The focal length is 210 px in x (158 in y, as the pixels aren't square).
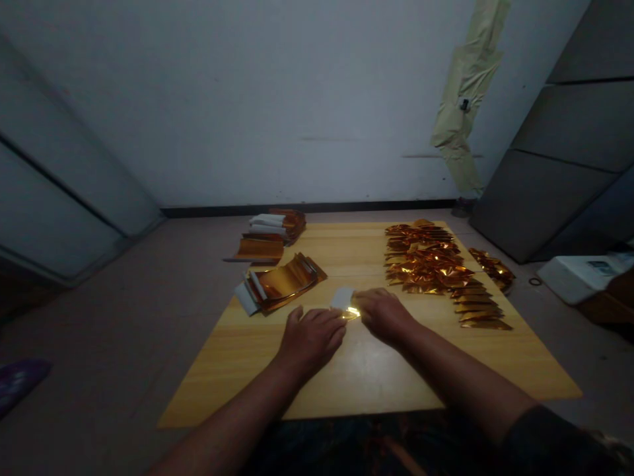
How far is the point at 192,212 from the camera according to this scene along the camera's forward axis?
6.406ft

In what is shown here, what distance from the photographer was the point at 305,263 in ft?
1.697

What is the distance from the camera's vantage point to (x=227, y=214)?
202.6 cm

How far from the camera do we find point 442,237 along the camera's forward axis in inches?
22.59

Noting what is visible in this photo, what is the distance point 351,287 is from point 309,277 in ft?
0.326

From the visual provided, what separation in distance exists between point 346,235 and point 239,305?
36.4 cm

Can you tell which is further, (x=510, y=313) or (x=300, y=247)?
(x=300, y=247)

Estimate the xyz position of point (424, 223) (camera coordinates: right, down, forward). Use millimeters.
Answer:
(362, -67, 648)

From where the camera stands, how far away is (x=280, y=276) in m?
0.510

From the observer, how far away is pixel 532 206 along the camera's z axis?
889 mm

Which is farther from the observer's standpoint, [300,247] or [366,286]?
[300,247]

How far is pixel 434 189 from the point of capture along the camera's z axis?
5.292 ft

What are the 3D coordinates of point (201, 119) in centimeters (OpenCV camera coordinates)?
(-67.4, -95.3, 143.0)

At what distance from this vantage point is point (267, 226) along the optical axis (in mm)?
621

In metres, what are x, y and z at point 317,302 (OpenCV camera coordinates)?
(0.004, 0.182, 0.457)

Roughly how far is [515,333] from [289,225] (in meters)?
0.628

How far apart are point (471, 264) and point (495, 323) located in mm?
193

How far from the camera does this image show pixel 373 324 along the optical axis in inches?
14.22

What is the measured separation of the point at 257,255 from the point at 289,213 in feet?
0.612

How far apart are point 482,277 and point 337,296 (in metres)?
0.348
